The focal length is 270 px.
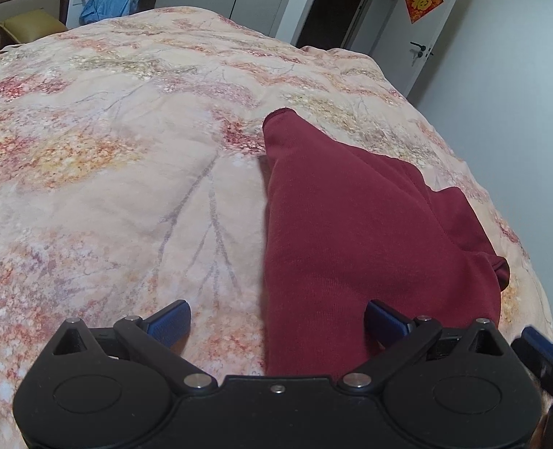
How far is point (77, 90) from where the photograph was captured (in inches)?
11.67

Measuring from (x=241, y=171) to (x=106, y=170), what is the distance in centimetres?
13.6

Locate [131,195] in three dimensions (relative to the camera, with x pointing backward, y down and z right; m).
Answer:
(-0.198, -0.024, -0.118)

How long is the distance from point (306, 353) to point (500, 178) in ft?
6.166

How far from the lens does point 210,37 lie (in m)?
0.868

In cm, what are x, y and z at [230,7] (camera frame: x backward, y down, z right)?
(-194.0, -207.6, -43.9)

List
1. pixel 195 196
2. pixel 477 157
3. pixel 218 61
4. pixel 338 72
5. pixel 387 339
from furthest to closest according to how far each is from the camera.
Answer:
pixel 477 157 > pixel 338 72 > pixel 218 61 > pixel 195 196 > pixel 387 339

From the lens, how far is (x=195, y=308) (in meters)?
0.154

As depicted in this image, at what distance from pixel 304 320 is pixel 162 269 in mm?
102

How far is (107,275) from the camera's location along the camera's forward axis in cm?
14.4

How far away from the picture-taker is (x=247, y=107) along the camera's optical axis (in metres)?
0.398

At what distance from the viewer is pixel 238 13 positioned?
199.8 centimetres

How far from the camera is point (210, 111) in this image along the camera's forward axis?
1.140 feet

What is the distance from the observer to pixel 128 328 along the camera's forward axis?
7.9 centimetres

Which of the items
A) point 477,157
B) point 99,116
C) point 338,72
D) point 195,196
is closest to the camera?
point 195,196

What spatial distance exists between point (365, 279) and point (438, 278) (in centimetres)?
6.1

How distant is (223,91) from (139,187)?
277 mm

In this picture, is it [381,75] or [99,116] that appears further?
[381,75]

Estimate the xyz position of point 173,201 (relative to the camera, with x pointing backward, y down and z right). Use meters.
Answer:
(-0.216, -0.020, -0.086)

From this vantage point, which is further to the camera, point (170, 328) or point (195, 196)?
point (195, 196)

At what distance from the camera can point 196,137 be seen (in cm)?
29.6

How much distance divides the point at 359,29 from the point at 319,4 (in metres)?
0.685

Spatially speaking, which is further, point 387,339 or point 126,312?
point 126,312
